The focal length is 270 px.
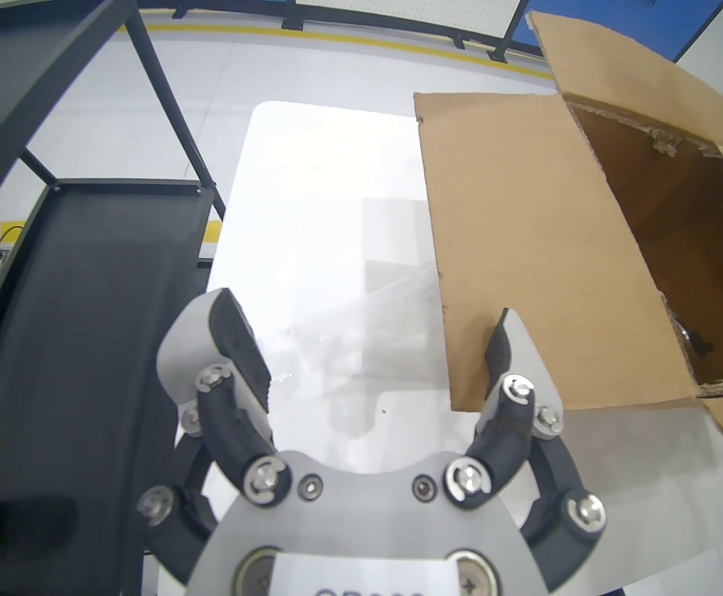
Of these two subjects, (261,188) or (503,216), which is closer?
(503,216)

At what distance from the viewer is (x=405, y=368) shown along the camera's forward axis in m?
0.261

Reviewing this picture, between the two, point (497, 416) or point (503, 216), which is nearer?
point (497, 416)

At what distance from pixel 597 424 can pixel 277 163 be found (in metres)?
0.472

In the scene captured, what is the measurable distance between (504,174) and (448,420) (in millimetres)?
208

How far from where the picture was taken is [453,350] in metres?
0.127

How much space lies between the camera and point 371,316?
0.279 meters

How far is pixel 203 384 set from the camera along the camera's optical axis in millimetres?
75

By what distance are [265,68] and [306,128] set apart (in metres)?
1.609

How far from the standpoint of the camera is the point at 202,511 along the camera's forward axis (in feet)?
0.223

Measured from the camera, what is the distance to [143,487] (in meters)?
0.384

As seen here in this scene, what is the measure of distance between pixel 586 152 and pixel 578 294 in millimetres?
114

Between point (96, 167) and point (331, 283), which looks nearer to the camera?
point (331, 283)

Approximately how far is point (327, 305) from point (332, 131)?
26.8 cm

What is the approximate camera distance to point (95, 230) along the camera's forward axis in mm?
523

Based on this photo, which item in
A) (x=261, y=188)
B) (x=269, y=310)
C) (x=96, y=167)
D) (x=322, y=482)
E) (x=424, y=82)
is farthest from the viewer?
(x=424, y=82)

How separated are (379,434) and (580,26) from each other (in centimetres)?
44.6

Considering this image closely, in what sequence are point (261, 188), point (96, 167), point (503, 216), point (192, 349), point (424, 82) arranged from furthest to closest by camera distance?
point (424, 82) → point (96, 167) → point (261, 188) → point (503, 216) → point (192, 349)

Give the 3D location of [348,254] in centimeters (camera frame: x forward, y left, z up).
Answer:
(30.4, 2.3, 4.9)

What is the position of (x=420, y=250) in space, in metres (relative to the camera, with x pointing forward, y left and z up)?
(0.320, -0.062, 0.057)

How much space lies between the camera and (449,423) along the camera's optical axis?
246 millimetres

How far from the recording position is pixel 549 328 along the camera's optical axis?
12.7cm

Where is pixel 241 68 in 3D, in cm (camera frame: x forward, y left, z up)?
(143.4, 71.6, 129.0)
